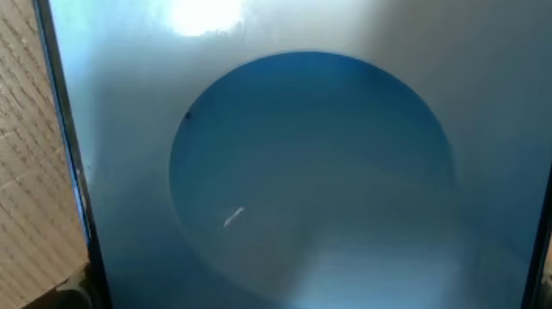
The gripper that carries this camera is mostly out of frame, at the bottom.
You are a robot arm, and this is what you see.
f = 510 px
**Question:** the depth at the phone at 318,2? Use a full sentence.
**Answer:** Along the camera's viewing axis, the phone at 318,2 is 70 mm out.

**Question:** Estimate the vertical offset, in the end effector's frame, from the end-effector axis to the phone at 318,2. Use a full sentence.
**Answer:** Measured in the wrist cam image, the phone at 318,2's vertical distance from the end effector's aim line is 57 mm up.

